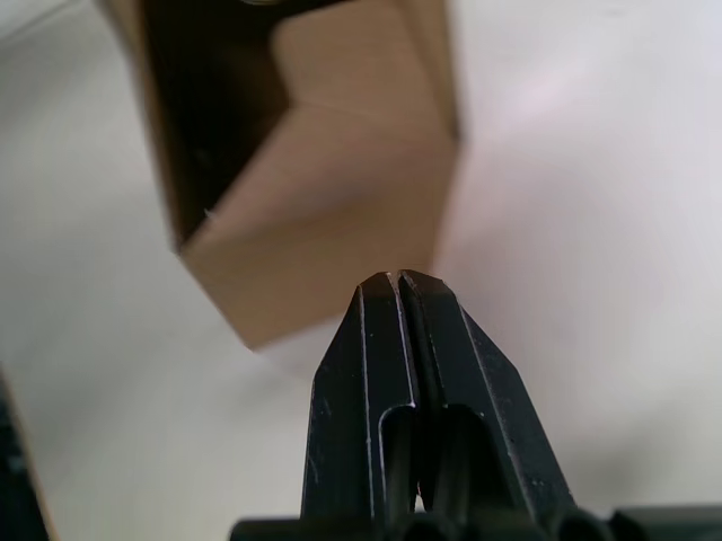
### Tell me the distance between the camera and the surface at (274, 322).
roughly 5.1 inches

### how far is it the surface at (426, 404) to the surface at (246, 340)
roughly 3.2 inches

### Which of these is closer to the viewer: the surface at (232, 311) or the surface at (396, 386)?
the surface at (396, 386)

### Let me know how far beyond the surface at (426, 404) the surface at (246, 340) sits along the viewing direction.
roughly 2.7 inches

